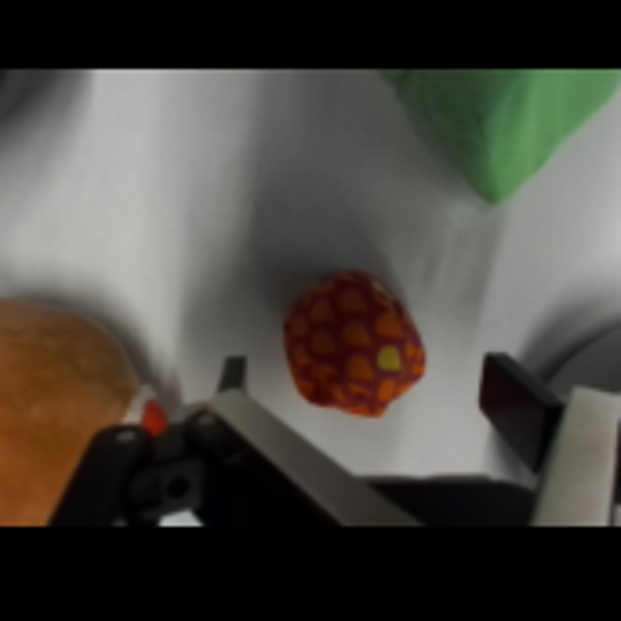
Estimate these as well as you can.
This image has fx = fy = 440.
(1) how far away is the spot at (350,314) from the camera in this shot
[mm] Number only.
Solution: 189
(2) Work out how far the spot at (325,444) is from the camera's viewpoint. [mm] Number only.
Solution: 259
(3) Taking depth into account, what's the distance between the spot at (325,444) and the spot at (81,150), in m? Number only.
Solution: 0.202
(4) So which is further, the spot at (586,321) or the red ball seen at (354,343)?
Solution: spot at (586,321)
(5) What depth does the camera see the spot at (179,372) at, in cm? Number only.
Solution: 23.5
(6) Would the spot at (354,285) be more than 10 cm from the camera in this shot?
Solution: yes
